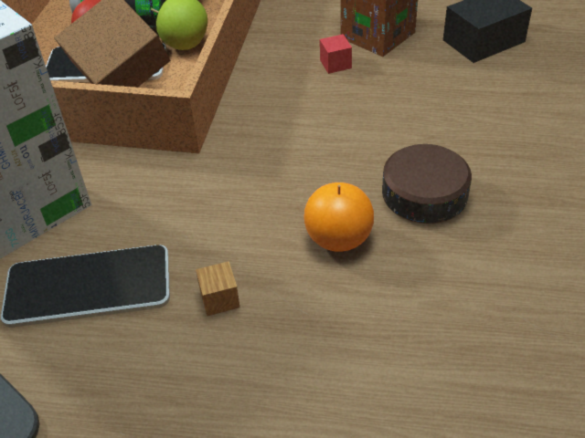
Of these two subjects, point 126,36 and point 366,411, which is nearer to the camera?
point 366,411

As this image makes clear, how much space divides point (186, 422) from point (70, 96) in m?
0.379

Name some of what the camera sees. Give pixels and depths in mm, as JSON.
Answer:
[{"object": "box", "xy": [113, 46], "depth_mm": 798}, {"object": "can", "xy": [426, 183], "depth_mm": 722}]

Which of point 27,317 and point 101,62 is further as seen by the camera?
point 101,62

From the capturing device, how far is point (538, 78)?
0.886 metres

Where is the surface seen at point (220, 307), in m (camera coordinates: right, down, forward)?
(-0.063, 0.077, 0.665)

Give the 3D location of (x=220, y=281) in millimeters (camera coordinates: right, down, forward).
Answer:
(-62, 54, 656)

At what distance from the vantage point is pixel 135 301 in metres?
0.673

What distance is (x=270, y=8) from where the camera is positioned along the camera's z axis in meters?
1.016

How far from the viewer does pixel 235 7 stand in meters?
0.904

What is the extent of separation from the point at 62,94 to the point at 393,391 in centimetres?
45.7

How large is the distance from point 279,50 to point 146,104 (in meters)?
0.232

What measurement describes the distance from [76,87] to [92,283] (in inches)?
8.72

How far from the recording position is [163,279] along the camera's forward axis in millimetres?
689

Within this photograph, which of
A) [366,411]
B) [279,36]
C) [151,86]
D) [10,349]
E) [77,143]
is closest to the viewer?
[366,411]

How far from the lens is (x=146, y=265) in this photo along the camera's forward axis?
70.1 centimetres

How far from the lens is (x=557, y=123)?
829 mm

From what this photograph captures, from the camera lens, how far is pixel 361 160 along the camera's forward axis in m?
0.801
